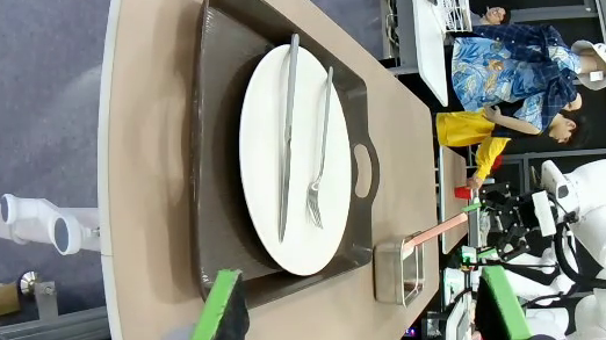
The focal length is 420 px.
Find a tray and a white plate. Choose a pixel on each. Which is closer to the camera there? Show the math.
Tray: pixel (239, 28), depth: about 39.6 cm
White plate: pixel (307, 248), depth: about 46.4 cm
Compare the depths: 39.6 < 46.4
Closer to the camera: tray
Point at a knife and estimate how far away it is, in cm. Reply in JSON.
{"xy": [294, 40], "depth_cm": 44.0}
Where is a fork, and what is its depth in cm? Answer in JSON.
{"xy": [312, 195], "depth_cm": 49.4}
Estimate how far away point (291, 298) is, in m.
0.463
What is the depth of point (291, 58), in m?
0.443
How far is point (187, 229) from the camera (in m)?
0.319
